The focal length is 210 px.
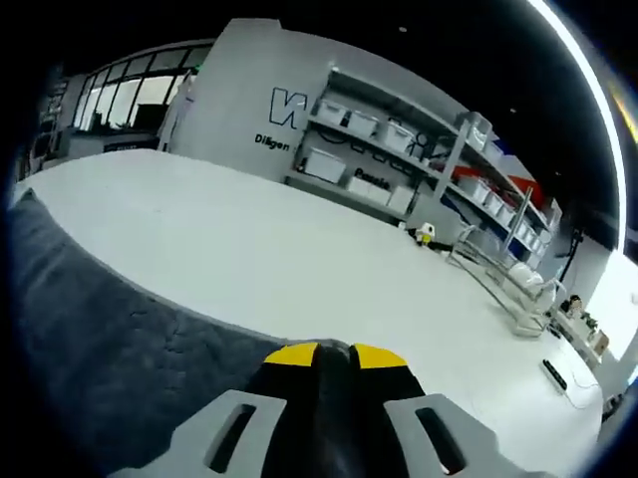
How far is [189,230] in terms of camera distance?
0.26m

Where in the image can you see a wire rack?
(497,284)

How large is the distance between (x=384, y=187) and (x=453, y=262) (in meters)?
1.94

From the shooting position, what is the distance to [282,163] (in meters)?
2.33

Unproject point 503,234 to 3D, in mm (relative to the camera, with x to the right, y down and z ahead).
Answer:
(2869, -235, 2638)

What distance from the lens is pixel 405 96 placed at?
6.687 ft

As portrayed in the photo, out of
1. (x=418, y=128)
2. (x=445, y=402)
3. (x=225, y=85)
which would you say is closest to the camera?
(x=445, y=402)

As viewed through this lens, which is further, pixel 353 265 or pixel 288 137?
pixel 288 137

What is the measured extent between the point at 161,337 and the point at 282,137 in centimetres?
254.4

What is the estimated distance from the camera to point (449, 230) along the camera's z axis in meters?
1.81

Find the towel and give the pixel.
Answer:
(110, 358)

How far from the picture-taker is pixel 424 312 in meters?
0.31

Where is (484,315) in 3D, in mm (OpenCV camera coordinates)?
(371, 161, 392)

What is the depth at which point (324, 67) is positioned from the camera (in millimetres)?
1843

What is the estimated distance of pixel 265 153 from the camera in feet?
7.40

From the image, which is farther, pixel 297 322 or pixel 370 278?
pixel 370 278

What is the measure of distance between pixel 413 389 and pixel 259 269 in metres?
0.22

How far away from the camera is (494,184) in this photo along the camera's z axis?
8.086 ft

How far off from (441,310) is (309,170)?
1.96 metres
